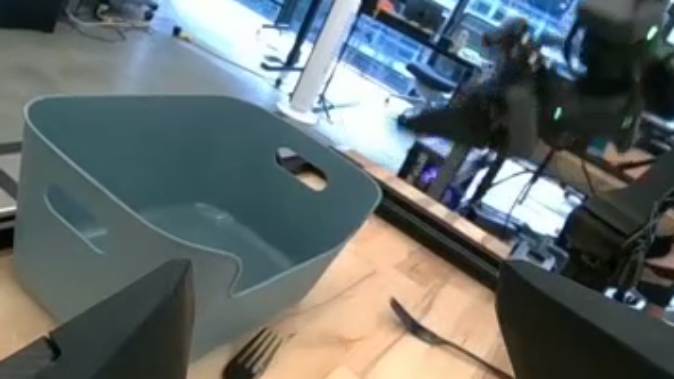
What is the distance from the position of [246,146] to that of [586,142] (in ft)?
1.011

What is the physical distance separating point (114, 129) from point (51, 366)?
0.415m

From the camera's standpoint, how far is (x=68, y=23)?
3.352m

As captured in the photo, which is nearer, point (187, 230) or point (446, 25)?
point (187, 230)

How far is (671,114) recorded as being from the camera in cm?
55.8

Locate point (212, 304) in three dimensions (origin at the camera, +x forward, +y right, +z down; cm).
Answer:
(35.5, -7.4, 6.7)

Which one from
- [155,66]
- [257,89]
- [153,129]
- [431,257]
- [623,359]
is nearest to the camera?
[623,359]

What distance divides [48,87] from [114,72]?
1.726 feet

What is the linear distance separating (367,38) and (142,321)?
4218 mm

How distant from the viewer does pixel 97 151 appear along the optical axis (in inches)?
17.48

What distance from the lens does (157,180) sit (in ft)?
1.714

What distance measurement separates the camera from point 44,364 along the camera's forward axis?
0.213ft

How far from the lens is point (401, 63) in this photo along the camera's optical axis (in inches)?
161.95

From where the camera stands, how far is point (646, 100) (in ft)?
1.798

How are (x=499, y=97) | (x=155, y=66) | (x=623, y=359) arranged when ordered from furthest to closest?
(x=155, y=66)
(x=499, y=97)
(x=623, y=359)

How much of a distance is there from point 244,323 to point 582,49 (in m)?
0.360

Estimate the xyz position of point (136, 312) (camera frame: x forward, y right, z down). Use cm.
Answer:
(8.1, -2.7, 1.7)

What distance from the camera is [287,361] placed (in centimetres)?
45.9

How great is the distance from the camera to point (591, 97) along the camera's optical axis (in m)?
0.543

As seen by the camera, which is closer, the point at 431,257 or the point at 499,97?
the point at 499,97

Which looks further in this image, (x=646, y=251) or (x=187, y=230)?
(x=646, y=251)

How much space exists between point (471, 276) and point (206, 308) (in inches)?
18.47

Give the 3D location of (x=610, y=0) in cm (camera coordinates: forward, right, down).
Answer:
(51.8, 22.5, -15.6)
